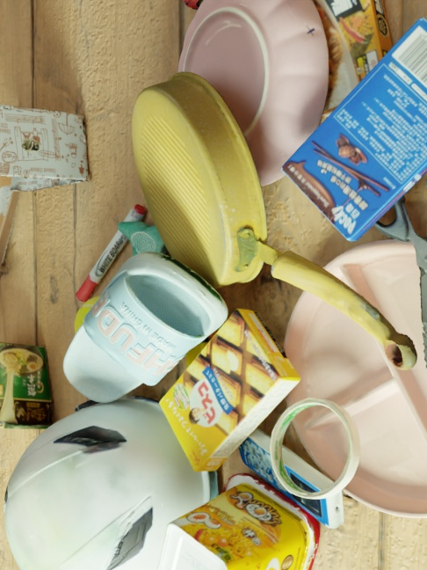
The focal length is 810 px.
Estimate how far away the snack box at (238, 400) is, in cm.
75.9
